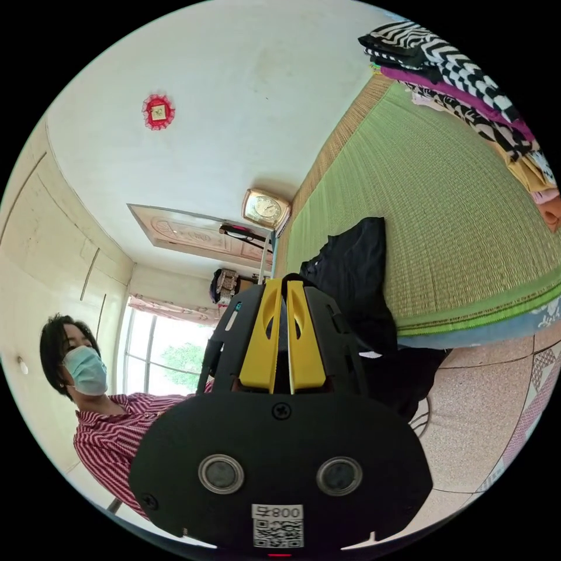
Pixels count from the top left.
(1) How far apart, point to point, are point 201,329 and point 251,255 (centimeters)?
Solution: About 208.3cm, straight-line.
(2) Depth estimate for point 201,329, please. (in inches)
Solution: Its depth is about 129.8in.
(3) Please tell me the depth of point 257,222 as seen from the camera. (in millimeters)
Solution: About 1594mm.
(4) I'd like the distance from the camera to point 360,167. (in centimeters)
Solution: I'd estimate 48.7cm.
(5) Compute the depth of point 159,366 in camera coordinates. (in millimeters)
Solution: About 2871mm from the camera.
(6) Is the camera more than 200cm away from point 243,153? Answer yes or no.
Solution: no
